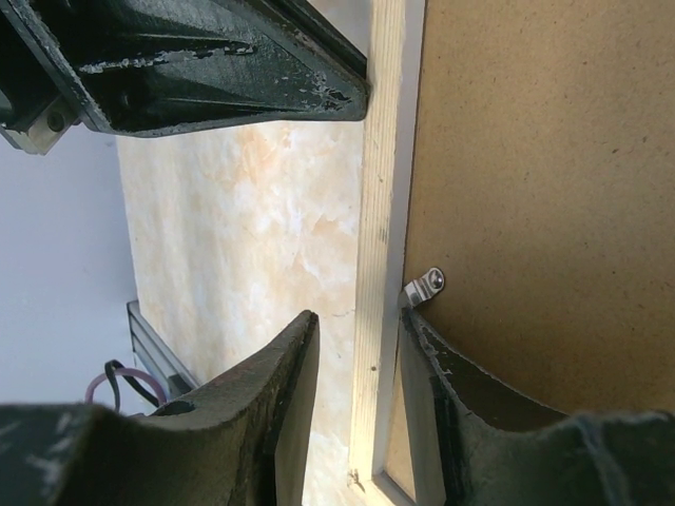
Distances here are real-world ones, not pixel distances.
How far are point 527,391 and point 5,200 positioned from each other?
2.012 ft

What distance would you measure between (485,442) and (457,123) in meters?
0.09

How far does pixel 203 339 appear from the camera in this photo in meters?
0.39

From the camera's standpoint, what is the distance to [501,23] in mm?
102

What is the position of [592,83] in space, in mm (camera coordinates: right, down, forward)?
(51, -34, 88)

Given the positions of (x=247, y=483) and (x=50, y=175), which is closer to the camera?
(x=247, y=483)

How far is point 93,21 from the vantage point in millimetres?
129

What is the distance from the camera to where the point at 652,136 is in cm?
8.0

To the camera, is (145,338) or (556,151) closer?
(556,151)

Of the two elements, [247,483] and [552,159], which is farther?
[552,159]

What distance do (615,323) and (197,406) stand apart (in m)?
0.08

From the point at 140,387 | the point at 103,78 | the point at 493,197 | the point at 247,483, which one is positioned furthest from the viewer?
the point at 140,387

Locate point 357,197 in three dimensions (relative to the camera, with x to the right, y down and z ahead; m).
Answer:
(0.008, -0.022, 0.183)

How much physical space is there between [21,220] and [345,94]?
563 mm

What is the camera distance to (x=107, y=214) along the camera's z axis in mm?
604

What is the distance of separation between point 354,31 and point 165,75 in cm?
6.9

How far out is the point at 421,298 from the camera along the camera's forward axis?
0.14 meters

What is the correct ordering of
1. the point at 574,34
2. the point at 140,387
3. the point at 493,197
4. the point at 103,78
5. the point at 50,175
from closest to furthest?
the point at 574,34 < the point at 493,197 < the point at 103,78 < the point at 140,387 < the point at 50,175

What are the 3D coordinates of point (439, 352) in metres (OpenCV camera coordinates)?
(0.024, 0.023, 0.104)

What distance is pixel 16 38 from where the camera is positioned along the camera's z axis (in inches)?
5.13

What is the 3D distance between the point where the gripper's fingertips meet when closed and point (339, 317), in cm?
6.1

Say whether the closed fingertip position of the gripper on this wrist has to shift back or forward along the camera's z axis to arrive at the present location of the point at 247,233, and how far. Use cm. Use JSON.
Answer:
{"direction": "forward", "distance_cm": 13.1}

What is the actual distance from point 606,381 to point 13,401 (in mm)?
692

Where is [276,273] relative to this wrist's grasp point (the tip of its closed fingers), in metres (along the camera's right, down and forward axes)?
(-0.041, -0.010, 0.107)

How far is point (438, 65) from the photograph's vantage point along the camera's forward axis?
12.0cm

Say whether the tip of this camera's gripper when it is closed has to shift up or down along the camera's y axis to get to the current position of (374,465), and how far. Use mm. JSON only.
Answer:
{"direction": "down", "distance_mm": 57}

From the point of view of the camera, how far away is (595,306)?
0.09 metres
